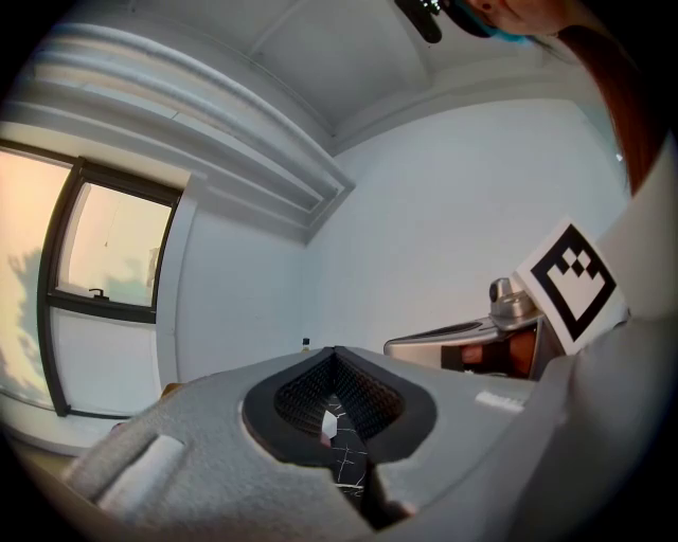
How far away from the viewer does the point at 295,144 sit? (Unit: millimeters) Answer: That's 812 mm.
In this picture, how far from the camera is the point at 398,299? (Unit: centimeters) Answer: That's 88.1 cm.
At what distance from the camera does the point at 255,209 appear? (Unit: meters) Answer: The point at 255,209 sits about 1.100 m away.
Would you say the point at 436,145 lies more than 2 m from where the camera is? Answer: nope
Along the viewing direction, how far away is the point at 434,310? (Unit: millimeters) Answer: 748 mm from the camera.
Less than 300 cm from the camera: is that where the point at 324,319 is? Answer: yep
